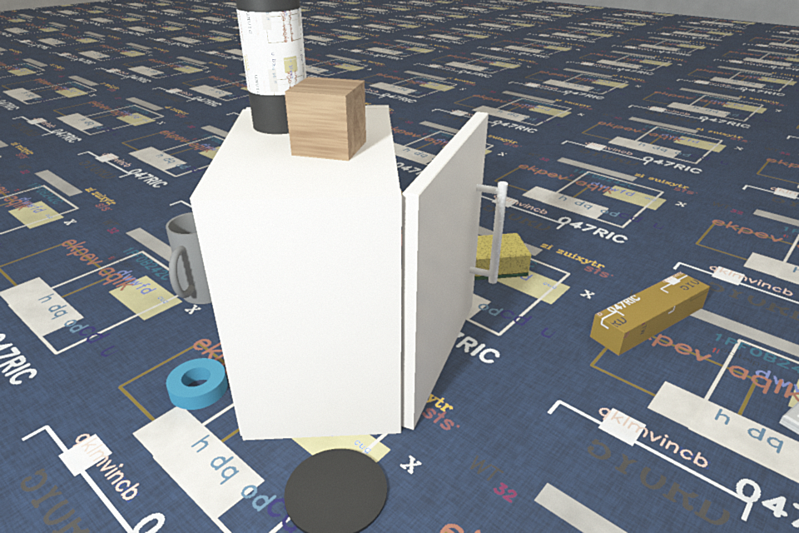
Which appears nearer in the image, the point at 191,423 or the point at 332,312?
the point at 332,312

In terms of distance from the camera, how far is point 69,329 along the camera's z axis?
748 mm

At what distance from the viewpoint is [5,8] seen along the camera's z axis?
123.17 inches

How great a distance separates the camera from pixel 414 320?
52.4cm

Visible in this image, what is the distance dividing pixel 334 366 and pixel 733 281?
2.104 feet

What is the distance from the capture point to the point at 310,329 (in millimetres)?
520

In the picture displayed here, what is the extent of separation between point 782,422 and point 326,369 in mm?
488

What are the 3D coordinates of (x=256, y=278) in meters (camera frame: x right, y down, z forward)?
(-0.123, 0.010, 0.488)

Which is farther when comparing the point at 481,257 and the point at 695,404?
the point at 481,257

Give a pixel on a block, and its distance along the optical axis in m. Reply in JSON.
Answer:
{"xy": [326, 117], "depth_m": 0.502}

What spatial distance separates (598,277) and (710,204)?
38.1 cm

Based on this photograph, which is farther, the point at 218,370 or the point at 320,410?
the point at 218,370

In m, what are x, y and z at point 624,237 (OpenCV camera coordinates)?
(0.381, -0.049, 0.960)

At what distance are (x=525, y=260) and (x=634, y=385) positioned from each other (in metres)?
0.248

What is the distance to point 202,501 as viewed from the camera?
53.0 cm

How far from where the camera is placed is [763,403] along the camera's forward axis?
2.088ft

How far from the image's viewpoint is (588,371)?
2.235 ft

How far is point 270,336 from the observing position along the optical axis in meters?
0.522
